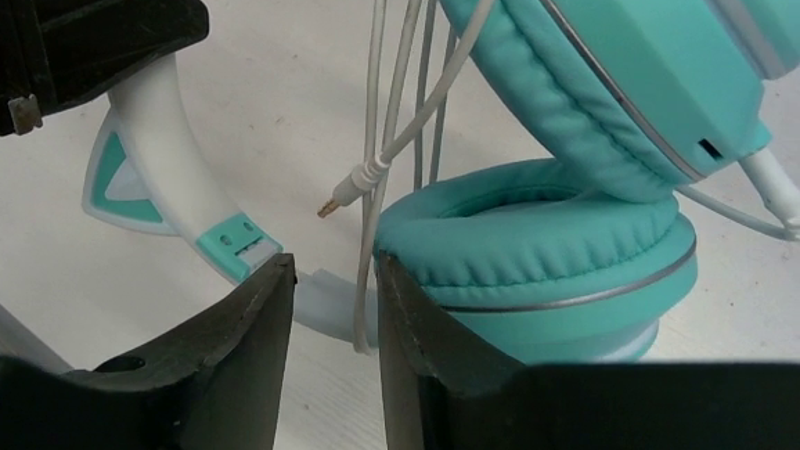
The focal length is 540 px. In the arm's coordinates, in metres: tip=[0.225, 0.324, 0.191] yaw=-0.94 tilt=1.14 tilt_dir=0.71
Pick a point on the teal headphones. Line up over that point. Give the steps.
Teal headphones: at (644, 17)
Going straight down, the gripper lands at: (397, 310)
Offset right in the image ≈ 0.066 m
Offset up in the image ≈ 0.035 m
Image right, in the arm's axes = (cos(yaw), sin(yaw)) = (cos(-0.94), sin(-0.94)) = (0.590, -0.808)
Image up, in the arm's axes = (-sin(yaw), cos(yaw)) = (0.808, 0.590)
Move = offset right · image right + offset up · image up = 0.066 · (0.590, -0.808) + 0.035 · (0.808, 0.590) = (0.067, -0.033) m
New position = tip + move = (0.225, 0.324) + (0.067, -0.033) = (0.292, 0.291) m
Length of the move = √(0.067² + (-0.033)²) = 0.075 m
Lined up already (within 0.02 m)? 0.075 ≥ 0.02, so no
